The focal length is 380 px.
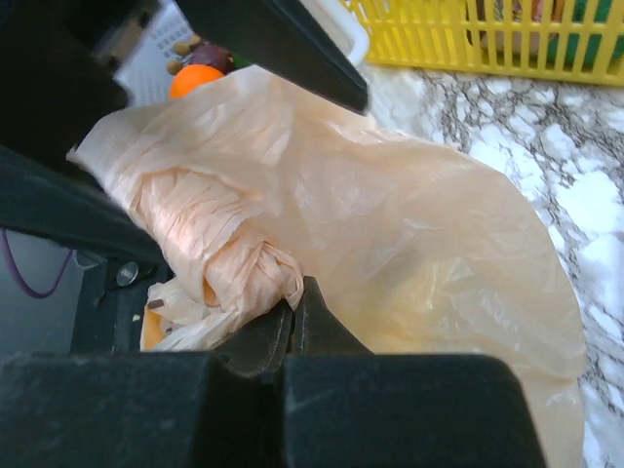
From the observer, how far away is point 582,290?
26.4cm

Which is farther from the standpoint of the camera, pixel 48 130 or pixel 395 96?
pixel 395 96

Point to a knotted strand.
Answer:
[235,254]

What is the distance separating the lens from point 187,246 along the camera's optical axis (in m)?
0.10

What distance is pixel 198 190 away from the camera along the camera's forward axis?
4.43 inches

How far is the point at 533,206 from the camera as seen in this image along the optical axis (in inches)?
12.05

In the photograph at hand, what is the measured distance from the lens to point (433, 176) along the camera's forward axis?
19.3cm

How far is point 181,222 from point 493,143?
1.072 ft

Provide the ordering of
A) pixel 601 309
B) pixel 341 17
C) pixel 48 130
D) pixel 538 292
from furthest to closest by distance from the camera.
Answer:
pixel 341 17 → pixel 601 309 → pixel 538 292 → pixel 48 130

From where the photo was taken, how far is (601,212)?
11.20 inches

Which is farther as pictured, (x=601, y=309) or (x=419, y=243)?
(x=601, y=309)

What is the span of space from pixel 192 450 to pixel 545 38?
39.1cm

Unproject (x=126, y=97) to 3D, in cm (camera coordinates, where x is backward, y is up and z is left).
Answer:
(-14.1, 5.1, 7.0)

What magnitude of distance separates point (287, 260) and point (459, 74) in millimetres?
382

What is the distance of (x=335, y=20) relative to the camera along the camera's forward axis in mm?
364

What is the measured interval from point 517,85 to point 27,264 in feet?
2.13

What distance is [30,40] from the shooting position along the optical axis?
0.337ft

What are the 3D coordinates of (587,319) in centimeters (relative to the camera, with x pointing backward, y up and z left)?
(-25.4, -5.6, -18.3)
